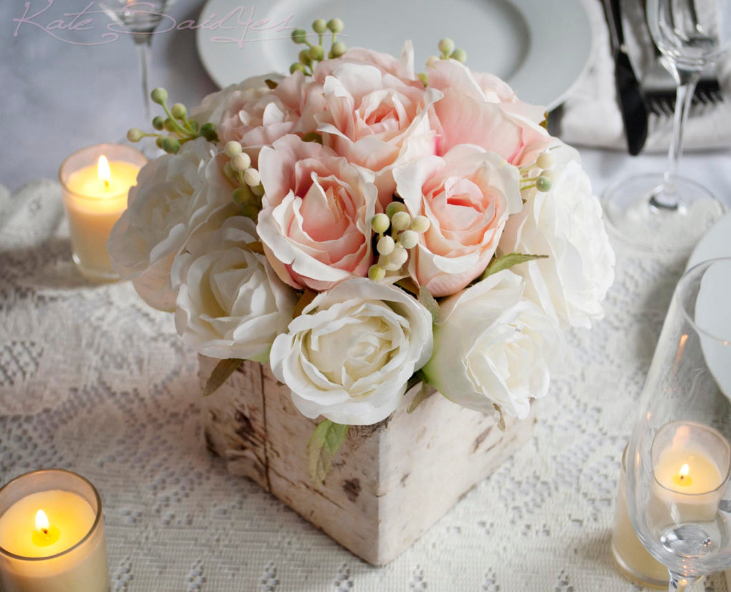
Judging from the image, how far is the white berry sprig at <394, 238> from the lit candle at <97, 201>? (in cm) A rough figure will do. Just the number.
29

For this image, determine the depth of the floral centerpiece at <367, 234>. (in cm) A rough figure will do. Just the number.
56

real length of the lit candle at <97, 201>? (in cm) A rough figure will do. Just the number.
8

